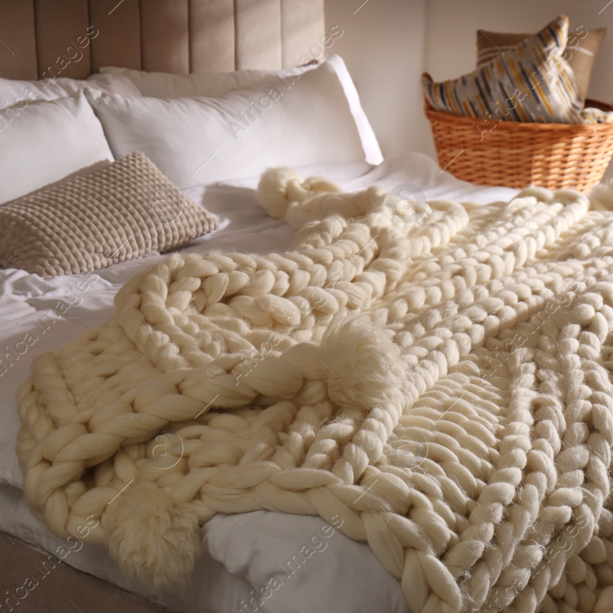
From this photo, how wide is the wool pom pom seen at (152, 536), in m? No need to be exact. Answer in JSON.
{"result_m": 0.12}
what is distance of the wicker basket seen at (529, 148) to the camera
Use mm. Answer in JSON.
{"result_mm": 3529}
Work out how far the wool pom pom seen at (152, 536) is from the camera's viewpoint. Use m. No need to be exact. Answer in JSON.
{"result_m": 1.79}
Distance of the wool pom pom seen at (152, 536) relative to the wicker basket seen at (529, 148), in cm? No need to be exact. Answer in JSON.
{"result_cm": 208}
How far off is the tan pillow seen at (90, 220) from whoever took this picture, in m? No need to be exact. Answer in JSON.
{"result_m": 2.53}
